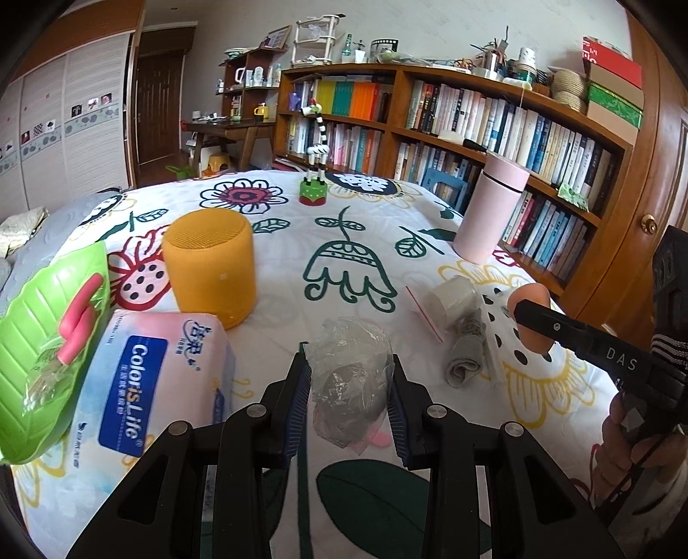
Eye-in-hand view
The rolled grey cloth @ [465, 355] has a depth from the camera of 7.4 inches.
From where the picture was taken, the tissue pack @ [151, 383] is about 4.2 inches away.
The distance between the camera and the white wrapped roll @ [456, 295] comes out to 8.7 inches.
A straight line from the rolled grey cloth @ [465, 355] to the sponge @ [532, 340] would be 2.2 inches long.
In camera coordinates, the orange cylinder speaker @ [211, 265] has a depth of 6.0 inches.
